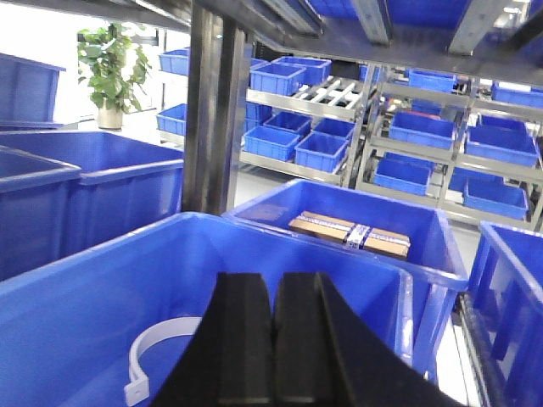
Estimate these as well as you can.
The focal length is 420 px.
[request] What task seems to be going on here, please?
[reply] The gripper seems to be picking an item from, or placing one into, a large blue bin.
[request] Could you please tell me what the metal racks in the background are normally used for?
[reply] They are normally used for storing and organising containers or goods.
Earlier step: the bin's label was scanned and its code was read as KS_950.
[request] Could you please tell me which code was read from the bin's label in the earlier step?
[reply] The code read from the bin's label was KS_950.
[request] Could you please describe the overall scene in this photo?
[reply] The photo shows a storage area with many blue plastic bins, some arranged on metal racks and larger ones in the foreground. A dark gripper reaches in from the bottom edge, and a green potted plant stands in the background on the left. One of the nearer bins holds a curved white item, and another holds brown items with a pale band between them.
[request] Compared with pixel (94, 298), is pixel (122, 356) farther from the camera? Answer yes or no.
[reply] Yes
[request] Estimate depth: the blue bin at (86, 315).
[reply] 43.0 cm.
